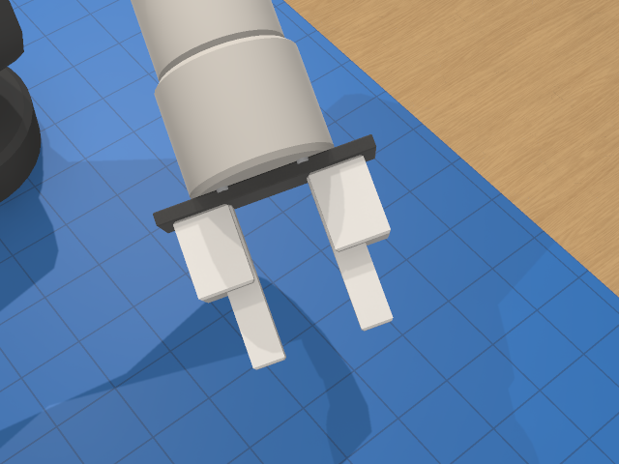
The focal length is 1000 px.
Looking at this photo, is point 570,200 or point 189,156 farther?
point 570,200

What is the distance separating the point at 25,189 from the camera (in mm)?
587

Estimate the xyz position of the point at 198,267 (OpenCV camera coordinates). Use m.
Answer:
(-0.044, 0.014, 0.399)

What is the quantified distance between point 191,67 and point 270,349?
11.5 cm

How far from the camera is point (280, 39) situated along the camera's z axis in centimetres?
40.0

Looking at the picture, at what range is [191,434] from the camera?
0.51m

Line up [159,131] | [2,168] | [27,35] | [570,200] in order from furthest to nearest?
[570,200], [27,35], [159,131], [2,168]

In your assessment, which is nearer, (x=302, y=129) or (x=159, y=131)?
(x=302, y=129)

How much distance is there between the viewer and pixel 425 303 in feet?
1.82

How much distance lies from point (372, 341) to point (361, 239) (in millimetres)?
152

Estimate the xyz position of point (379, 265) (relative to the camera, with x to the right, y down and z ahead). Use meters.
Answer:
(0.040, 0.019, 0.567)

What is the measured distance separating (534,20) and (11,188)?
1.48m

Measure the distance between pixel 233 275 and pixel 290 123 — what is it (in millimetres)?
64

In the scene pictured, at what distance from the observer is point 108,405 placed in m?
0.51

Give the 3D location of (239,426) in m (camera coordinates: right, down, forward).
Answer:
(-0.035, 0.098, 0.508)

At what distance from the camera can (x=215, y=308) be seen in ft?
1.79

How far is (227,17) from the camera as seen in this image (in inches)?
15.51

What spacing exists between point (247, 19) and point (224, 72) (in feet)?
0.09

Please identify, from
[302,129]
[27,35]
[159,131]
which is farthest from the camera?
[27,35]

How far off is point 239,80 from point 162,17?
1.71 inches

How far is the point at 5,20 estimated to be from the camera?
517 mm

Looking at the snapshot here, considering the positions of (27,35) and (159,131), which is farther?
(27,35)

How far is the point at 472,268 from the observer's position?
568 millimetres
